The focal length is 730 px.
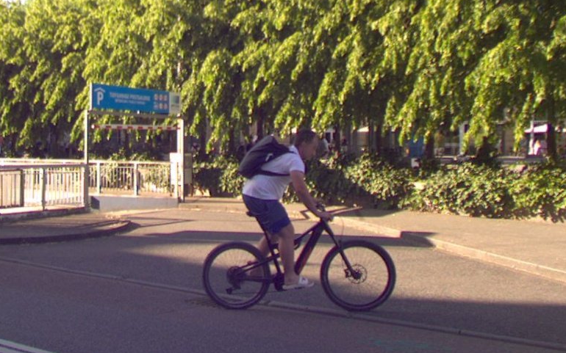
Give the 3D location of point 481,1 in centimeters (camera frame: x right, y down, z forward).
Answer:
(352, -314, 1451)

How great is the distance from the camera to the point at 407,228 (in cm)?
1377

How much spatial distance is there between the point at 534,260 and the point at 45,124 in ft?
65.2

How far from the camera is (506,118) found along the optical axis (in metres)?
15.4

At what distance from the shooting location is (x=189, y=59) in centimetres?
1991

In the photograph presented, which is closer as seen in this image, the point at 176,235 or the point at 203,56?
the point at 176,235

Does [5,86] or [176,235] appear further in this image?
[5,86]

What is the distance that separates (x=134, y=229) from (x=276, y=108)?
256 inches

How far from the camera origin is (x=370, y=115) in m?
17.1

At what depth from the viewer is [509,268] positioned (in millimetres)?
10401

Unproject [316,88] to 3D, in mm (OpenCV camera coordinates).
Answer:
(707, -2003, 17557)

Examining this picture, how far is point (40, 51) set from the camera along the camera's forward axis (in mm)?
25636

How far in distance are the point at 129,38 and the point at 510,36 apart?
10974 mm

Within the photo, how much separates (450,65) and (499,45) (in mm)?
930

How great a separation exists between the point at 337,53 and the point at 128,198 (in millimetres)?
7244

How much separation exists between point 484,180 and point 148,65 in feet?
34.4

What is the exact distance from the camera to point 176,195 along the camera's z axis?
1938 centimetres

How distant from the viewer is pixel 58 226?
13237 mm

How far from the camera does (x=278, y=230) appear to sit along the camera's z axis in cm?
765

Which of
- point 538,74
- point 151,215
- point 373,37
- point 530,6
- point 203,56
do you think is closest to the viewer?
point 538,74

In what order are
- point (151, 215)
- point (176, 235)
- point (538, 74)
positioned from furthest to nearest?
point (151, 215), point (538, 74), point (176, 235)

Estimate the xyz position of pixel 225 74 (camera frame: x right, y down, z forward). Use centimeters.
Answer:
(-150, -258, 1923)

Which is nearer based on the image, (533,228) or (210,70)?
(533,228)
